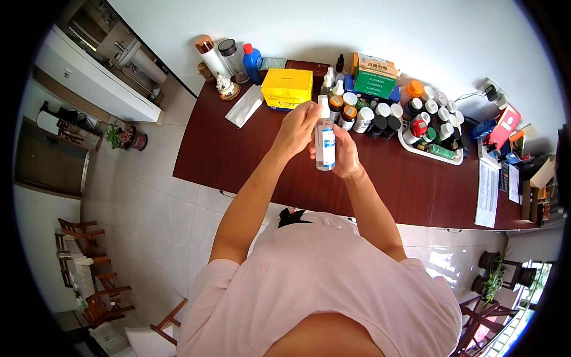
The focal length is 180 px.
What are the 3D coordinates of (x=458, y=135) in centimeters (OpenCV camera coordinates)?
(59.9, -12.8, 44.5)

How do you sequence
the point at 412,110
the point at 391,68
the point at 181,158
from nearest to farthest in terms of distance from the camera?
1. the point at 391,68
2. the point at 412,110
3. the point at 181,158

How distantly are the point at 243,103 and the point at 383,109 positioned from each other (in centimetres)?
49.2

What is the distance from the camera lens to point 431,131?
0.458 m

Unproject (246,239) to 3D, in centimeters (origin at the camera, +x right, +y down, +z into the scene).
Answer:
(-8.3, 12.6, 31.2)

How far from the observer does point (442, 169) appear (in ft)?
1.744

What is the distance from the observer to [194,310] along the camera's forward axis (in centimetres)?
15.5

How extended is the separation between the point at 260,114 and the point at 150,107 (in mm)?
1628

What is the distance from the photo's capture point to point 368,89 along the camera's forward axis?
0.470 meters

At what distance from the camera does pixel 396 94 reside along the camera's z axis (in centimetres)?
48.6

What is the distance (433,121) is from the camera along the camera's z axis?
1.582 ft

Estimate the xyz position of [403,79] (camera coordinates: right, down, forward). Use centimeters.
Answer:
(39.1, -31.9, 49.5)

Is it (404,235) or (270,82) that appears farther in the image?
(404,235)

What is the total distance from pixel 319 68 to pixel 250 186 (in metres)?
0.506

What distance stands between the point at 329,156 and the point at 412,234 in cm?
141.1

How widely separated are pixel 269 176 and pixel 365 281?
0.223m

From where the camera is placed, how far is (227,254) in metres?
0.275

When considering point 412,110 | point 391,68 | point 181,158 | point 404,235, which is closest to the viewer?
point 391,68

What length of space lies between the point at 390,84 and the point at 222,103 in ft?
1.958

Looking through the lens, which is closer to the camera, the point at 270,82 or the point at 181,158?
the point at 270,82

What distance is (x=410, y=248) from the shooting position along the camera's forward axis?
3.920 ft

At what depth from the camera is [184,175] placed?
1.987 ft

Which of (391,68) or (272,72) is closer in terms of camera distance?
(391,68)
